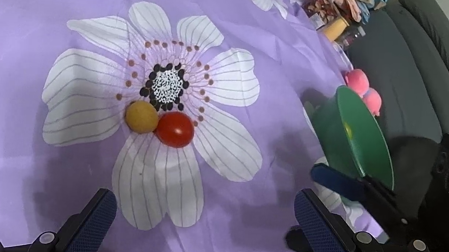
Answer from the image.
- Rejecting the object shown lower in the frame, which of the pink soft toy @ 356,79 or the red tomato @ 174,130 would be chosen?
a) the pink soft toy
b) the red tomato
- a
- Placing a thin print of this photo face down on a lightbox and looking down through the paper, which side would the pink soft toy appear on: right or left?
a) right
b) left
- b
- Which way should a wrist camera swing, left or right, to re-center its view from the red tomato @ 174,130 to the pink soft toy?
a) left
b) right
- b
- Assuming identical actual sizes, which would cover fewer pixels: the pink soft toy or the red tomato @ 174,130?
a) the red tomato
b) the pink soft toy
- b
- Which way, right or left, should you tell someone standing in front of the camera and facing it to turn so the green bowl @ 339,118 is straight ahead?
a) left
b) right
- a
- If the true camera distance of the red tomato @ 174,130 were mistakenly recorded as the distance of the pink soft toy, would the recorded value for the pink soft toy be too low or too high?
a) too low
b) too high
- a
